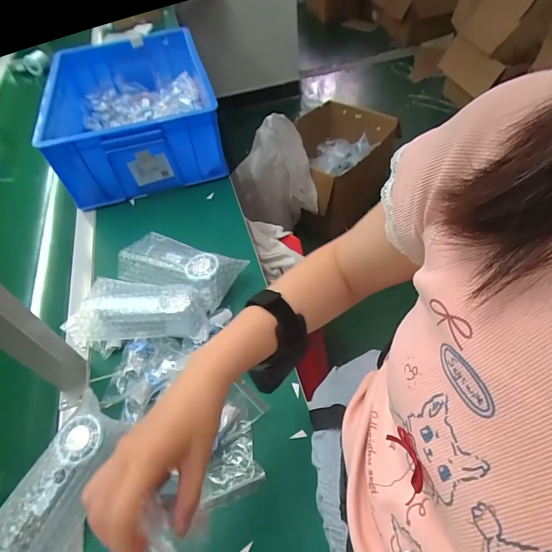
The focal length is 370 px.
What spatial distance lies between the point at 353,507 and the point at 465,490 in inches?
5.34

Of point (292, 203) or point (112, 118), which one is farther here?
point (292, 203)

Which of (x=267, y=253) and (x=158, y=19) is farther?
(x=158, y=19)

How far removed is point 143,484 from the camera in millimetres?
240

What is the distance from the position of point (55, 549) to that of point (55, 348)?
223 mm

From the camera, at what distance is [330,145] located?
1.885 metres

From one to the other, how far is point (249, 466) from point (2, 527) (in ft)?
0.857

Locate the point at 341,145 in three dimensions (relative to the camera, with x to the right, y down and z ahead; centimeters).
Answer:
(32.8, -65.0, 184.8)

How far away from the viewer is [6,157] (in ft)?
3.736

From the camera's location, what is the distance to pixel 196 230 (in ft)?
2.842

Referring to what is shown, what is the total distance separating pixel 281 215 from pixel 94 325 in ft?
3.478

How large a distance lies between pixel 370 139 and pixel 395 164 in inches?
65.36

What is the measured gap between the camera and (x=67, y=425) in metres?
0.446

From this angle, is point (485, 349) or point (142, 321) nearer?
point (485, 349)

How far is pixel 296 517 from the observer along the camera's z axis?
447mm

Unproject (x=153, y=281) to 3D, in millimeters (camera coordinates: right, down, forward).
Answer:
(-202, 9, 613)

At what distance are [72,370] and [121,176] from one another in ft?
1.330

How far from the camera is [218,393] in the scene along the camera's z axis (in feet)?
0.983

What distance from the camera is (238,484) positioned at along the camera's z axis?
44.9 centimetres

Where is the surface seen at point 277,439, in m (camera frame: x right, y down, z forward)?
(0.002, 0.211, 0.478)

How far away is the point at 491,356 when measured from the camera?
174 millimetres

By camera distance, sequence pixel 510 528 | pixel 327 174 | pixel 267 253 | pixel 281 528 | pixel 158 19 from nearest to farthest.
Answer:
1. pixel 510 528
2. pixel 281 528
3. pixel 267 253
4. pixel 158 19
5. pixel 327 174

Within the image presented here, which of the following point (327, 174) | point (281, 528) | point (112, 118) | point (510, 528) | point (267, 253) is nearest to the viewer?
point (510, 528)
